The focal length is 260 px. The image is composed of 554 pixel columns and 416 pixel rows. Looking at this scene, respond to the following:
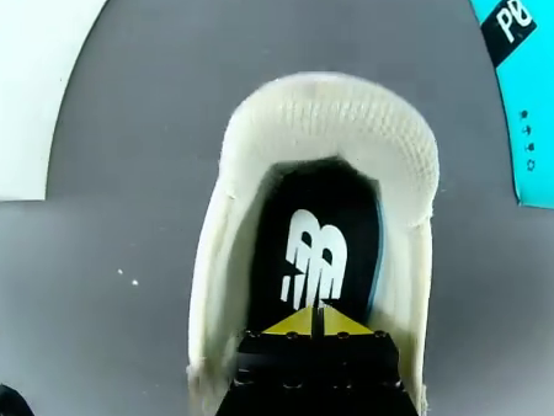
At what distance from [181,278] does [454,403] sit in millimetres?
244

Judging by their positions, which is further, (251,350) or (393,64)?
(393,64)

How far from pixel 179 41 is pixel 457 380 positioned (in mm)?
358

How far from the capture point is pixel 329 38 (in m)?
0.162

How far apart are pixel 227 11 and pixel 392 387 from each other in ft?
0.839

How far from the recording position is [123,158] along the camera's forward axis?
0.166m

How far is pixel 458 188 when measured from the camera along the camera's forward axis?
15.0 centimetres

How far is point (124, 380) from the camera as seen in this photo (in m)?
0.158

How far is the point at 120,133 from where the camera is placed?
16.7 cm

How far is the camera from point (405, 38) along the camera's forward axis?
0.159 m

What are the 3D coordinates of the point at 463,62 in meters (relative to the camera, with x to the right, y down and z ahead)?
(0.153, -0.129, 0.155)

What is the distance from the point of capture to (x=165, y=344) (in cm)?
15.7

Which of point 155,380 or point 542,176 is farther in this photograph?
point 155,380

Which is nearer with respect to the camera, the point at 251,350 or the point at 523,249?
the point at 251,350

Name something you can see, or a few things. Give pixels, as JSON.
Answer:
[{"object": "insole", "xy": [318, 249]}]

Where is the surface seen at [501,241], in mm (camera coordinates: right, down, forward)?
(171, 26, 145)

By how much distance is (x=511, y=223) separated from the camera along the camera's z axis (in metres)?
0.145

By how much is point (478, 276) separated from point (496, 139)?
11.2 centimetres
